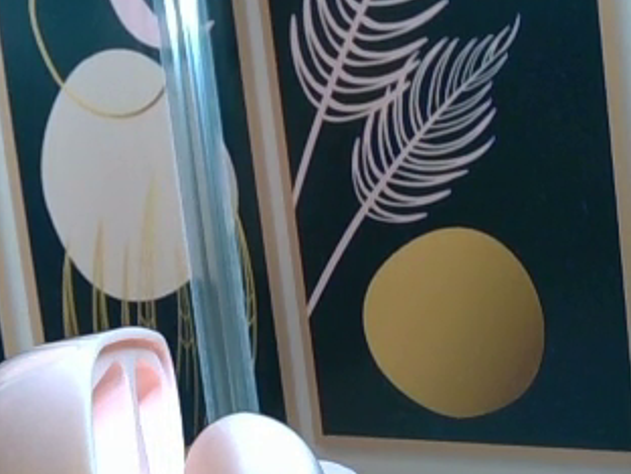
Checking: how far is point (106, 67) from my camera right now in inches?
30.6 in.
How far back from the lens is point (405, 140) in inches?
30.1 in.
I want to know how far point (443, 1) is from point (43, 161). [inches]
15.1 in.
